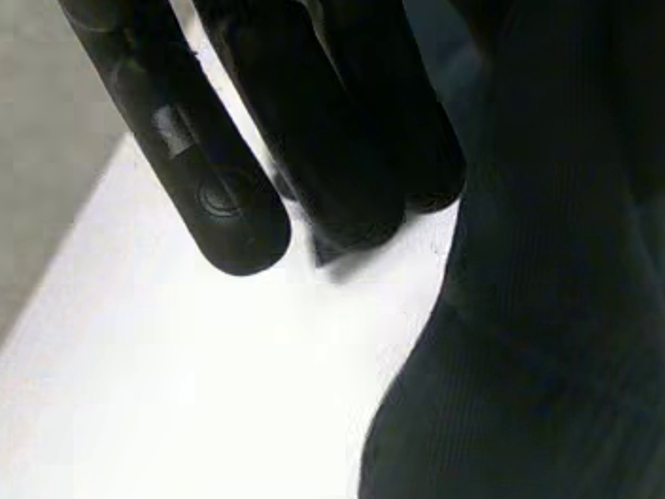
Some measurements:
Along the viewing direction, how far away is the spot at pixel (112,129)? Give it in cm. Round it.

79

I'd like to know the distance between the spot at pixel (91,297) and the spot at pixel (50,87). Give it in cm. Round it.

22

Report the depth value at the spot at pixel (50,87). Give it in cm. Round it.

75

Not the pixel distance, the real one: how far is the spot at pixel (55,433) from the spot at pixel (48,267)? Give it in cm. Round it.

22

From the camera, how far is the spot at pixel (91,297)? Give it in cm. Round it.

69

